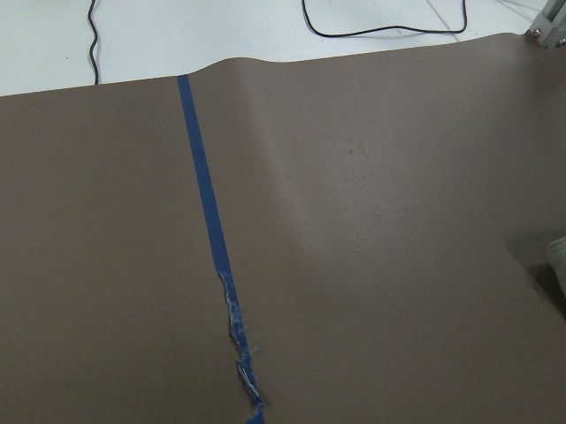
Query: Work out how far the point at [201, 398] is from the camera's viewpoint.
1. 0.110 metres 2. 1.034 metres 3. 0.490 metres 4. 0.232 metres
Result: 4.
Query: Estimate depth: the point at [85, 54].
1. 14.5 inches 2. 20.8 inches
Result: 2.
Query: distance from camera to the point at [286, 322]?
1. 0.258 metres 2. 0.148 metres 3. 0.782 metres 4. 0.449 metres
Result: 1.
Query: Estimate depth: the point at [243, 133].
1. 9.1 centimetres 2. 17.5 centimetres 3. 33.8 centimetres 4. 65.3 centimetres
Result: 3.
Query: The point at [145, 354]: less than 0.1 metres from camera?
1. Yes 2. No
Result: 2.
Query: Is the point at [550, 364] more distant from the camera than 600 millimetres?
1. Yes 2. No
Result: 2.
